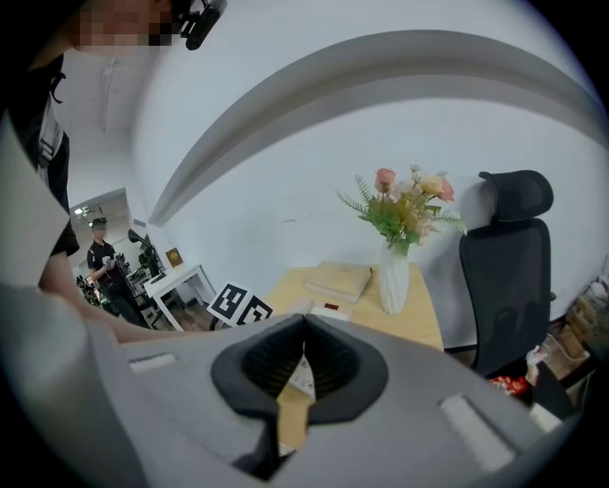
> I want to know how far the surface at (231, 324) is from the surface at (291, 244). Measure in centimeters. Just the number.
54.8
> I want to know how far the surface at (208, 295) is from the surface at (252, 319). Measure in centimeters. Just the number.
187.9
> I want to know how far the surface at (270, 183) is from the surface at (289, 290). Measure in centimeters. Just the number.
48.7
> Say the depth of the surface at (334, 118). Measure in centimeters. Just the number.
41.1
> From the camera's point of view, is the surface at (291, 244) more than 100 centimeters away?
No
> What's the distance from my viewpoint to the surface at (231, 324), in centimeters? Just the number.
17.8
